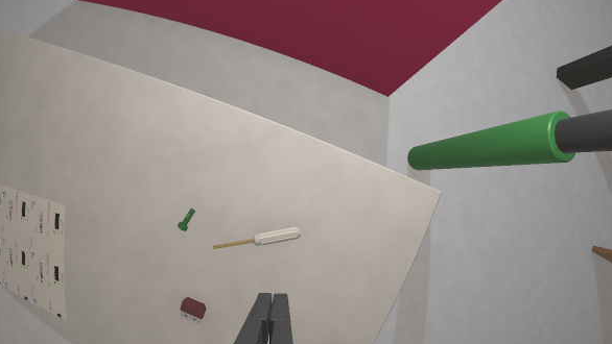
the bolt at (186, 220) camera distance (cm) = 38.8
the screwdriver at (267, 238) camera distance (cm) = 38.7
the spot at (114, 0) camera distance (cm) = 98.9
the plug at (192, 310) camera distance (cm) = 38.6
